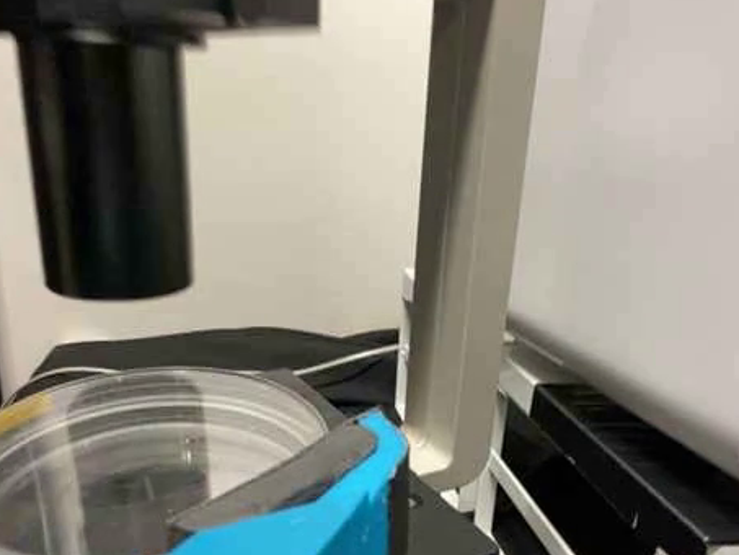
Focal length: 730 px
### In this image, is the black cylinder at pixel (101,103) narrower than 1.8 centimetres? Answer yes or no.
no

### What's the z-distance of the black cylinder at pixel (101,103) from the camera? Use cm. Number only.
19.2

